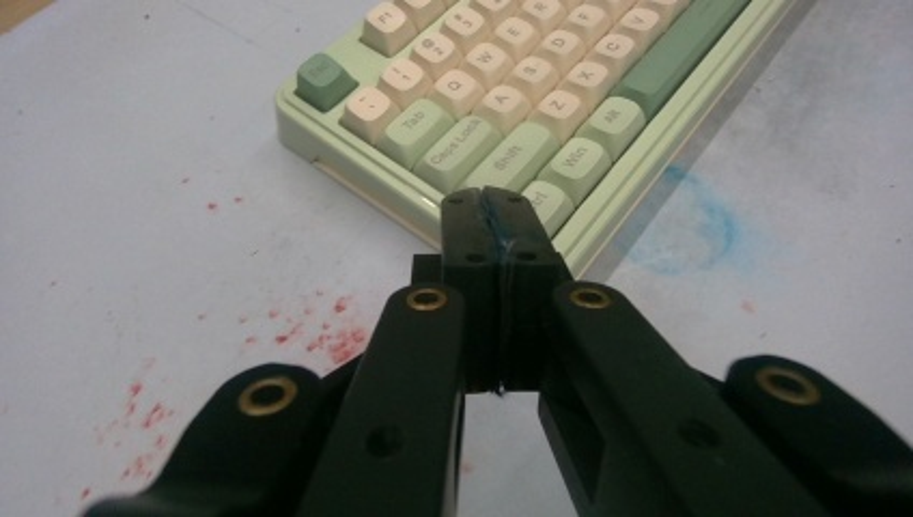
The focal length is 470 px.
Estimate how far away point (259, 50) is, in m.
0.256
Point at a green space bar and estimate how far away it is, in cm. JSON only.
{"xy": [672, 57], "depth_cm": 17.8}
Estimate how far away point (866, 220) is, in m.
0.167
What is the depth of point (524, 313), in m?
0.086
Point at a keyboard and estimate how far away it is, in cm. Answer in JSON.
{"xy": [541, 98], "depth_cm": 17.9}
